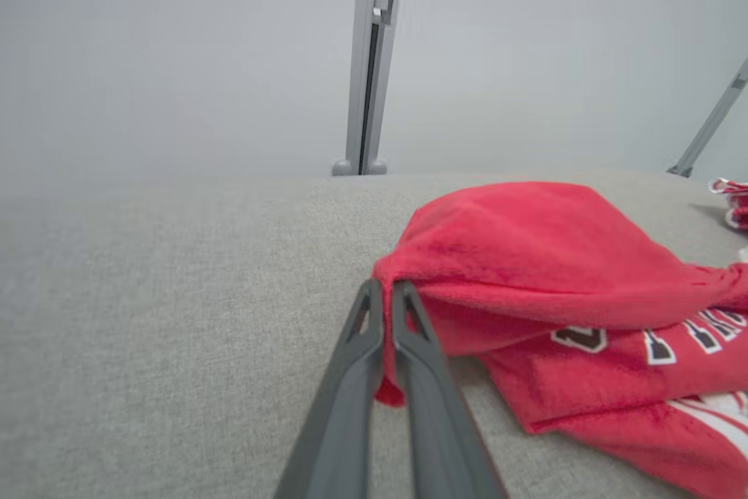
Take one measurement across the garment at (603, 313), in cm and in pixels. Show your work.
Physical size ≈ 10.3 cm
Endpoints: (552, 430), (641, 231)
Size in pixels = sqrt((641 - 552)^2 + (430 - 231)^2) = 218 px
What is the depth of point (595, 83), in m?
0.735
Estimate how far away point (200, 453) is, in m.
0.129
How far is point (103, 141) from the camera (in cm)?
51.3
